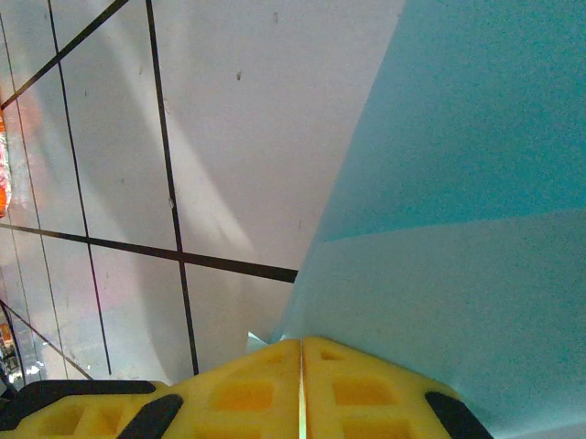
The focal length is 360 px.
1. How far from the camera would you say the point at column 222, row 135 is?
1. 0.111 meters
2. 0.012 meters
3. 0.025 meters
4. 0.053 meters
1
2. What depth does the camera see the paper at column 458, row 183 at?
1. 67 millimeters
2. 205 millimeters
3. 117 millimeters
1
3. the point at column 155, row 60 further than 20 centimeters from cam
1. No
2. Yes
1
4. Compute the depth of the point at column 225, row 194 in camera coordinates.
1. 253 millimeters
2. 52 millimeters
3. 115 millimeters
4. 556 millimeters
3
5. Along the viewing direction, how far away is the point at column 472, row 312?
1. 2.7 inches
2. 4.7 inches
1
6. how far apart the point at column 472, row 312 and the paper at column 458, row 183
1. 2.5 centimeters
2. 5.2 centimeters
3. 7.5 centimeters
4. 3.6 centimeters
1
